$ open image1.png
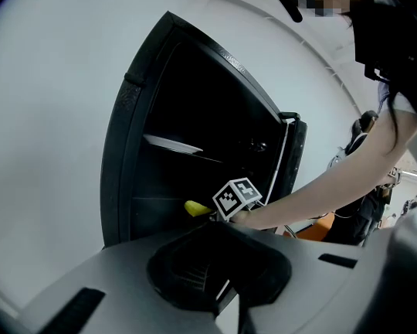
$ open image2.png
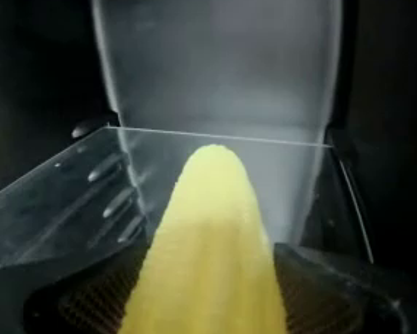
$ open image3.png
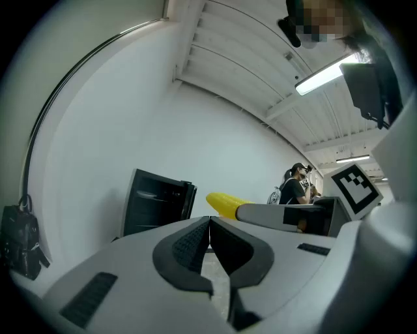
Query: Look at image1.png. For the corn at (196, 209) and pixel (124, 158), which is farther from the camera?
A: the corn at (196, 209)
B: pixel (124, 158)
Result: A
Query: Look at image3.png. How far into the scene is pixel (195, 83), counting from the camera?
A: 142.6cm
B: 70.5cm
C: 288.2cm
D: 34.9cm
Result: A
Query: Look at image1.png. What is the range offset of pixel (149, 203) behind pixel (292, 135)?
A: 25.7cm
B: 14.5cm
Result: B
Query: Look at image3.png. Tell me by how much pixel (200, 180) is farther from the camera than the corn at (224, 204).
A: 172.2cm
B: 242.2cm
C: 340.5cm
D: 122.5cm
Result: D
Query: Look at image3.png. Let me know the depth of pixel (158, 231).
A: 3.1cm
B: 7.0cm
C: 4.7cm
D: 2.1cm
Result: B
